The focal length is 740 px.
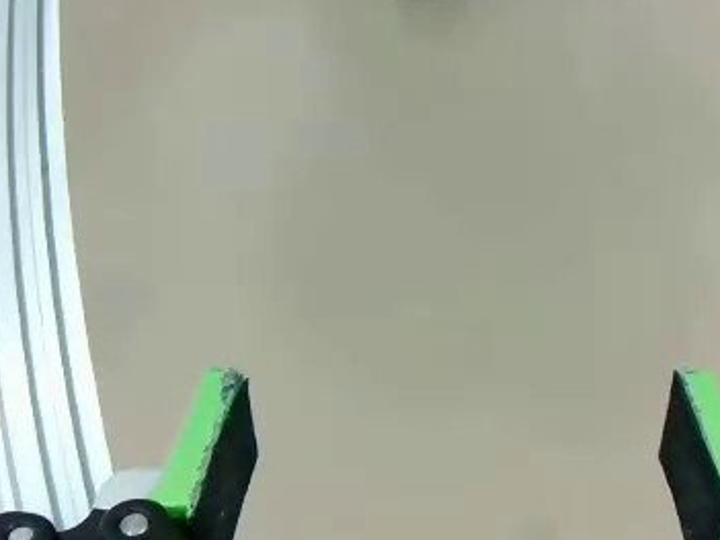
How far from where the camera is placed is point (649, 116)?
1.196 feet

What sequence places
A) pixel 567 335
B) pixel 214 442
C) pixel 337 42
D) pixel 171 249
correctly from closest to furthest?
1. pixel 214 442
2. pixel 567 335
3. pixel 171 249
4. pixel 337 42

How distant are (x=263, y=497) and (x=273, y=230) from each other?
127 mm

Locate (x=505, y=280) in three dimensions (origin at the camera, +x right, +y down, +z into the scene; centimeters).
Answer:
(6.9, 0.5, 34.5)

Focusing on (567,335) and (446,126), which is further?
(446,126)

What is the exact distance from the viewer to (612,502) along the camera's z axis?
0.31 m

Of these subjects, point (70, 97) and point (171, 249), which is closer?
point (171, 249)

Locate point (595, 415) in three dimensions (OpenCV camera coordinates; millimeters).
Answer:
(107, 68, 324)

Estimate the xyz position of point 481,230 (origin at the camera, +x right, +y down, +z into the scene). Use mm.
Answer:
(58, -19, 353)

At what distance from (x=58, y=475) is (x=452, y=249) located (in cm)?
32.3

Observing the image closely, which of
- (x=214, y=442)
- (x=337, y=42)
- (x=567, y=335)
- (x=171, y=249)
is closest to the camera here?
(x=214, y=442)

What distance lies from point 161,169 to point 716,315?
290 mm

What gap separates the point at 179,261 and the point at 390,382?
0.12 metres

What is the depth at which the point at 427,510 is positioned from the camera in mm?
318

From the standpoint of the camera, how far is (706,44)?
375mm

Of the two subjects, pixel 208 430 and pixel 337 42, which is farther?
pixel 337 42

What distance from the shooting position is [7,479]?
1.561 ft

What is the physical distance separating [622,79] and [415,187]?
130 mm

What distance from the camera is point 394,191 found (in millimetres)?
362

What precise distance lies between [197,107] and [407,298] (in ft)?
0.50

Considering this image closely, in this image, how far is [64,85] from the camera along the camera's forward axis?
393 millimetres

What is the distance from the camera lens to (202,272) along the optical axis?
356 millimetres

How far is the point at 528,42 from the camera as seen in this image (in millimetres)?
381
